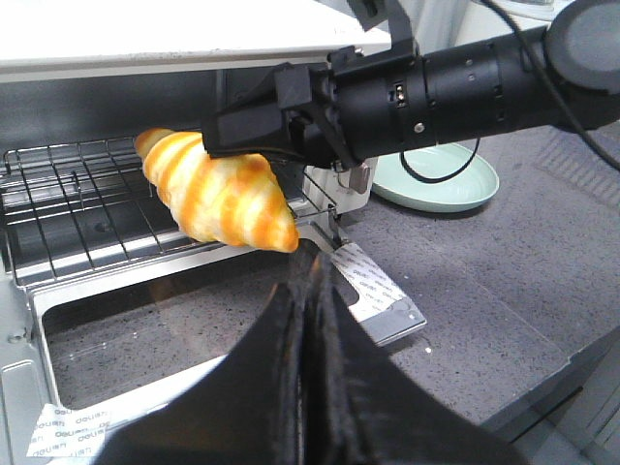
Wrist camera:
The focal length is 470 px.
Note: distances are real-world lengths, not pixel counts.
Input: How far apart, point to point, are the spot at (233, 162) and the spot at (318, 129)? No need to be exact.
Output: About 7 centimetres
Input: the depth at the spot at (233, 162)? No need to be exact.
Output: About 33 centimetres
Input: Check which of the spot at (18, 304) and the spot at (559, 320) is farther from the camera.
Output: The spot at (559, 320)
Input: From the camera's point of view, is the spot at (268, 335) or the spot at (344, 137) farther away?
Output: The spot at (344, 137)
Input: For this image, determine the depth of the spot at (318, 129). No need to be exact.
Output: About 29 centimetres
